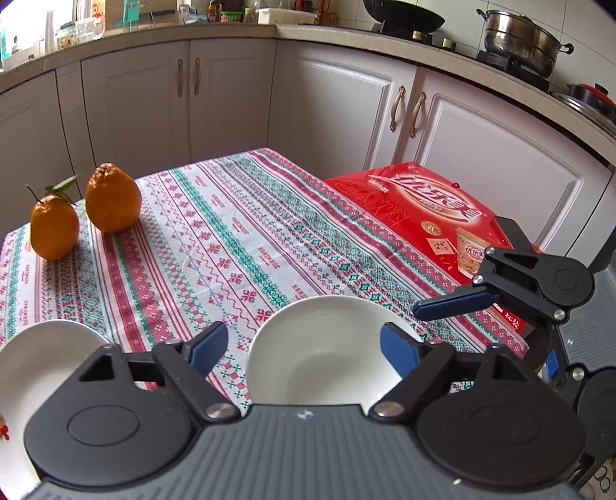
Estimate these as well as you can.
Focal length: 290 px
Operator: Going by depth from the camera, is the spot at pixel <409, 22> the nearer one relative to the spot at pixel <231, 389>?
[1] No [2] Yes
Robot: [1]
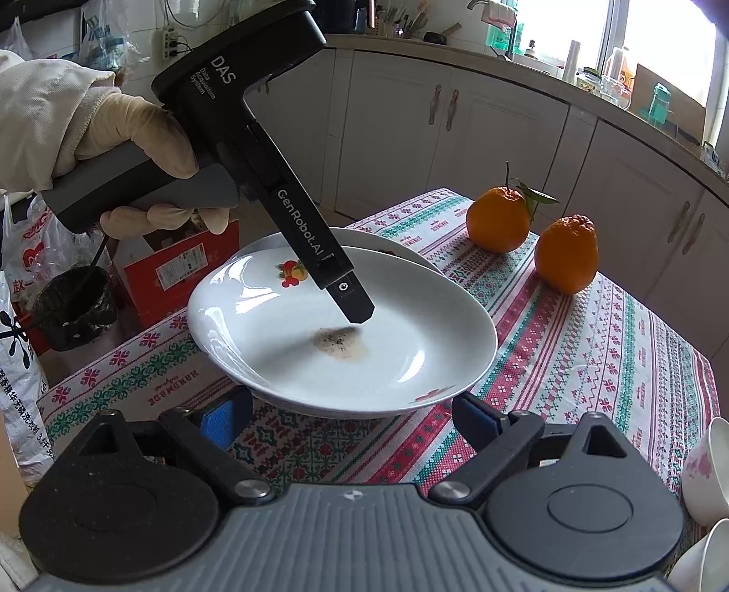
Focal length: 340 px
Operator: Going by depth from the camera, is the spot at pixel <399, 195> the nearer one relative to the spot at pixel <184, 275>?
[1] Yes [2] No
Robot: [2]
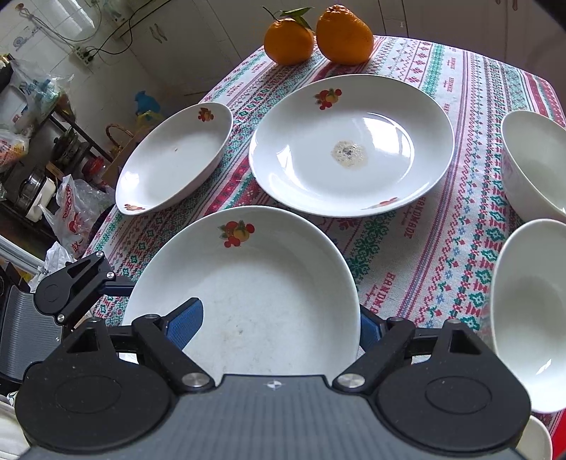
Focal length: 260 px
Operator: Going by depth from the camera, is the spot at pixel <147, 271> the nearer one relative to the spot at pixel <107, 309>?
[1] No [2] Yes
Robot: [2]
